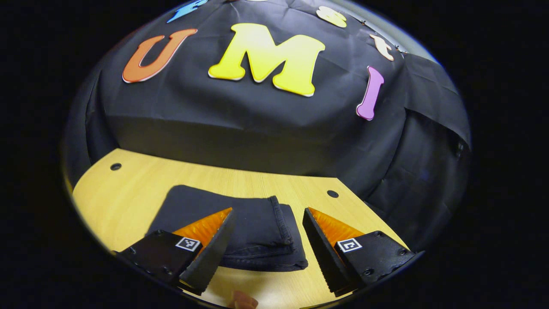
Weighing the spot at pixel column 297, row 178 against the spot at pixel column 207, row 92 for camera distance, the nearer is the spot at pixel column 207, row 92.
From the camera's viewpoint, the closer of the spot at pixel column 375, row 112 and the spot at pixel column 164, row 146 is the spot at pixel column 164, row 146.
Between the spot at pixel column 203, row 104 and the spot at pixel column 375, row 112, the distance is 667 mm.
The camera sees the spot at pixel column 282, row 88 at a depth of 381 mm.
Taking depth into account, the spot at pixel column 282, row 88 and the spot at pixel column 207, row 92 are 229 mm apart.
The spot at pixel column 203, row 104 is at a depth of 342 mm.
The estimated depth of the spot at pixel column 230, row 107 from the camera is 369 mm.
